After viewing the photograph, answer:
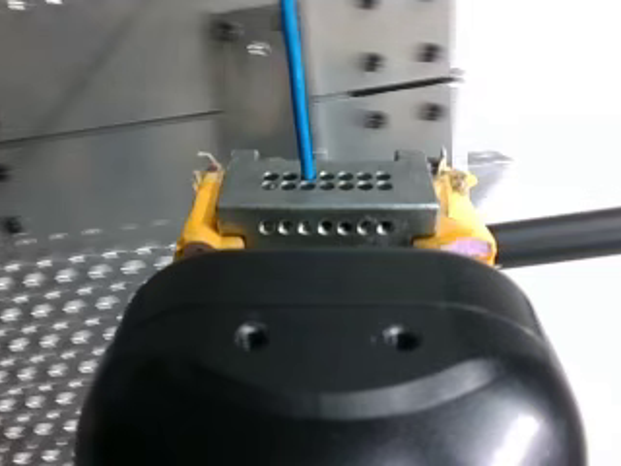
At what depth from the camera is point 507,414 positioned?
7.9 centimetres

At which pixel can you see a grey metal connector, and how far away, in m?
[330,195], 0.141 m

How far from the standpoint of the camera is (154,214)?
1.102ft

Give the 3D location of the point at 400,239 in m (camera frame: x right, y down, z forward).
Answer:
(0.022, 0.002, 0.141)

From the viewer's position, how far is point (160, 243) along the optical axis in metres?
0.34

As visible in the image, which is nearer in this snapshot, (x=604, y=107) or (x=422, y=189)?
(x=422, y=189)

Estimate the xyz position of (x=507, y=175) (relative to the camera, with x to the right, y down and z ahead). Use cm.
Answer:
(12.0, -3.5, 35.6)

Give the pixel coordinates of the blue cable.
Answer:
(295,88)

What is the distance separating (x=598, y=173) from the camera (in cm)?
36.1

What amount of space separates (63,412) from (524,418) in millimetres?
361

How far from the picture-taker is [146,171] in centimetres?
32.9

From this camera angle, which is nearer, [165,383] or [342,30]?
[165,383]

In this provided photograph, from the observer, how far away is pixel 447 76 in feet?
1.02

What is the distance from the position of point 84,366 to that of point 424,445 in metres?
0.33

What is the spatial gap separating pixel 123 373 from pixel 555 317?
1.177ft

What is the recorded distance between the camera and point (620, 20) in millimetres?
326

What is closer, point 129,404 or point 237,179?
point 129,404

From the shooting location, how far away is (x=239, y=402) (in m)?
0.08

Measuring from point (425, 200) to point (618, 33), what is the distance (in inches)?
10.28
